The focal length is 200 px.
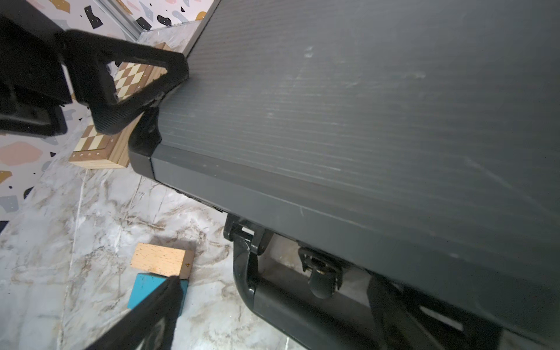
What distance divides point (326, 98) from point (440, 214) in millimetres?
64

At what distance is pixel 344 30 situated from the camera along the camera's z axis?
11.1 cm

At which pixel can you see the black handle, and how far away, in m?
(288,302), 0.142 m

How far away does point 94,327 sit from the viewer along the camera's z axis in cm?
22.4

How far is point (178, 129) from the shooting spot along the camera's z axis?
133 millimetres

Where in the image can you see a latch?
[320,272]

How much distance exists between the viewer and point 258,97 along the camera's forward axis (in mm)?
116

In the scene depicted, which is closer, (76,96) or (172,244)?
(76,96)

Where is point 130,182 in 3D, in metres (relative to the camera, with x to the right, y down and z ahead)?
(-0.223, 0.013, 0.302)

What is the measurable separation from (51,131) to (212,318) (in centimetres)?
18.0

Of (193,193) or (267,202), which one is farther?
(193,193)

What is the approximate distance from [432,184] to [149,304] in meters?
0.11

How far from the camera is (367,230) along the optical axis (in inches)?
2.70

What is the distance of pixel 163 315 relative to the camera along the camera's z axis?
0.08 metres

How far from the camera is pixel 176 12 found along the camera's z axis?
0.49 meters

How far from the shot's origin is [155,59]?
0.481 feet

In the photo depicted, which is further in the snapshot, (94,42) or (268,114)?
(94,42)

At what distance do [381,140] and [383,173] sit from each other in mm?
14

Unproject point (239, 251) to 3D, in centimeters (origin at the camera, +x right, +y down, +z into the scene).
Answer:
(-2.9, 5.7, 15.5)
